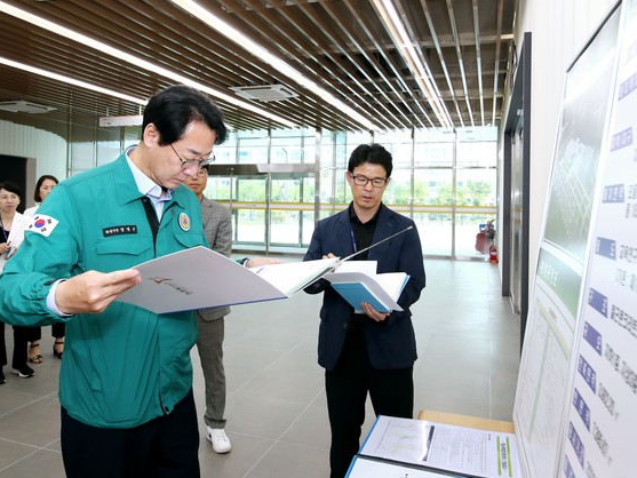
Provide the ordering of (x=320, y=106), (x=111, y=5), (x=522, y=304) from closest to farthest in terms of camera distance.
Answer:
(x=522, y=304) → (x=111, y=5) → (x=320, y=106)

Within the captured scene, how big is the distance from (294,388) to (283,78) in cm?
577

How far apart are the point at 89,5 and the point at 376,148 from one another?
478cm

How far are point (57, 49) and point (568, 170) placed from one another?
768 centimetres

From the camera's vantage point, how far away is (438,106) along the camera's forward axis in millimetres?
10222

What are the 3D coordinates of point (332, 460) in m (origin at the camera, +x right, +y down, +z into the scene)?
(0.06, 1.04, 2.20)

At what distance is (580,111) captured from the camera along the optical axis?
986 mm

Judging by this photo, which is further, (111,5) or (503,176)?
(503,176)

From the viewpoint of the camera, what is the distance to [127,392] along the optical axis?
1.42 m

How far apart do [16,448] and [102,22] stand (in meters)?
4.89

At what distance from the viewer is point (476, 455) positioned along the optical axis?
4.06 ft

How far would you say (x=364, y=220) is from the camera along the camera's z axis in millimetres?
2259

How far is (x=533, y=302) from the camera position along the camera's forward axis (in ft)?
4.25

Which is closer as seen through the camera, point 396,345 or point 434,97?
point 396,345

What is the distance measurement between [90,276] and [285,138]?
44.8 ft

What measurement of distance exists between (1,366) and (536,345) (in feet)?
14.7

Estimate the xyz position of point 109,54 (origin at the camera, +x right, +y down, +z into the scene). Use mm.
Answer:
(-3055, -2696, 6878)

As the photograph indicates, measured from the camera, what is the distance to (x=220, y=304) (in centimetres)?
136

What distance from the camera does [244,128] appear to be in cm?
1355

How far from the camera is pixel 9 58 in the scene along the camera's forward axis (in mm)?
7334

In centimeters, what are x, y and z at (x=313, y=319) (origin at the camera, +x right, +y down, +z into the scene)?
(-6, 112, 652)

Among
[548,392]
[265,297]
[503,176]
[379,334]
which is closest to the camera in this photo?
[548,392]

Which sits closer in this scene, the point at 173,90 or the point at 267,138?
the point at 173,90
